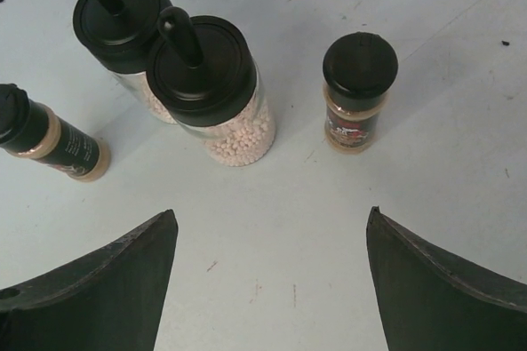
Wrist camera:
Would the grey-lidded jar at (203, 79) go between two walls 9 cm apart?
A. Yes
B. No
A

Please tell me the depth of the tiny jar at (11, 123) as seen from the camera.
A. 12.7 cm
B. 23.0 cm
B

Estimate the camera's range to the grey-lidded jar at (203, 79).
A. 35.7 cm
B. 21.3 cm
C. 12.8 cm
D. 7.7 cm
B

